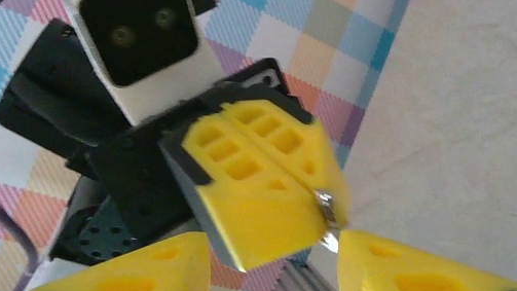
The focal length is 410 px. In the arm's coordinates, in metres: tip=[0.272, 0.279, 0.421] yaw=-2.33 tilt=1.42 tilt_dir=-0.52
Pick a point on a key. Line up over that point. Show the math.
Key: pixel (327, 213)
Going straight down, the gripper lands: right of the image
Error right in the image ≈ -0.007 m
Error up in the image ≈ 0.021 m
Image right, in the arm's axes = (cos(yaw), sin(yaw)) = (cos(-2.33), sin(-2.33)) = (-0.688, -0.725)
Image up, in the arm's axes = (-sin(yaw), cos(yaw)) = (0.725, -0.688)
Move = error right * image right + error up * image up = -0.007 * (-0.688, -0.725) + 0.021 * (0.725, -0.688) = (0.020, -0.009) m
Target = tip + move = (0.272, 0.279) + (0.020, -0.009) = (0.292, 0.270) m
Distance to move = sqrt(0.020^2 + (-0.009)^2) = 0.022 m
Lined up before moving (within 0.02 m)? 0.022 >= 0.02, so no
